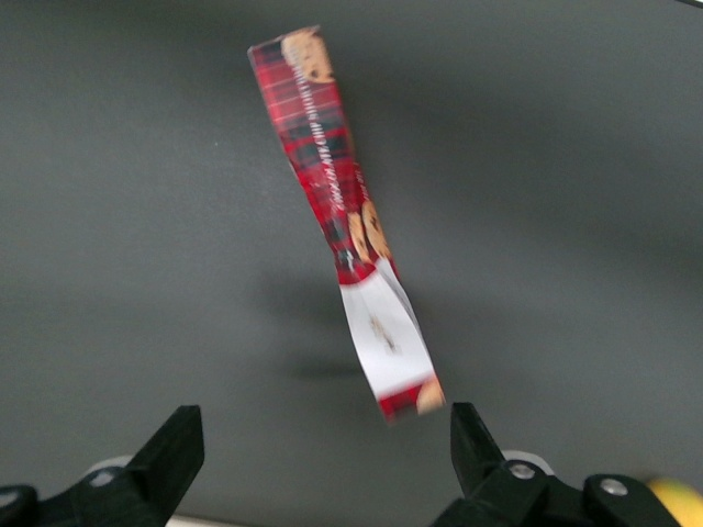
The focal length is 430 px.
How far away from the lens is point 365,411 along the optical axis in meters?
0.323

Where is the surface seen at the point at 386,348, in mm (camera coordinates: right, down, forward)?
(19, 47, 251)

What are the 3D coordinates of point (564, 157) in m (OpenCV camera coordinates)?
(0.148, -0.079, 0.299)

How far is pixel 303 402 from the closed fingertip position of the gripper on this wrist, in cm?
16.4

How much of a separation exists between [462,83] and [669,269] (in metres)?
0.208

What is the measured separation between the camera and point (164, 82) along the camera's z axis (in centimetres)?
27.9

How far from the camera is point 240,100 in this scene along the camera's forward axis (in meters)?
0.283

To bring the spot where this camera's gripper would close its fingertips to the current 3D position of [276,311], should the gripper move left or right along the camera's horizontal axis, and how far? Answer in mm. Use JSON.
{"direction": "left", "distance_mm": 44}

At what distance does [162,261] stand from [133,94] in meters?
0.112

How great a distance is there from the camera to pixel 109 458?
1.040 ft

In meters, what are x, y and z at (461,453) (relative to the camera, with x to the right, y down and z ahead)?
(0.033, 0.057, 0.131)

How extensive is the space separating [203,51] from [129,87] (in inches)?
2.17

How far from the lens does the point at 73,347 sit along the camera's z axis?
303 millimetres

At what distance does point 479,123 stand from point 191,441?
0.260 metres

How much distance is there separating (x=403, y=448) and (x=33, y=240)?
30.5cm

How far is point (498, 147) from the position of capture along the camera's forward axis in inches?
11.65

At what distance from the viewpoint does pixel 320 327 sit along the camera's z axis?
12.25 inches

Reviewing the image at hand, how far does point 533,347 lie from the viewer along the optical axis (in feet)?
1.054

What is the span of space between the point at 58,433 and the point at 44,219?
0.157m

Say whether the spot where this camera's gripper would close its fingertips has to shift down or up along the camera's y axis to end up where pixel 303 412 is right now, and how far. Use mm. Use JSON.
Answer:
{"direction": "down", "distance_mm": 55}

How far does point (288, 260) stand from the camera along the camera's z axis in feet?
0.993

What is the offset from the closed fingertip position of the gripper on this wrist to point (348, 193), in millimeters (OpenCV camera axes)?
(9, -94, 71)

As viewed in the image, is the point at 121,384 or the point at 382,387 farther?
the point at 121,384
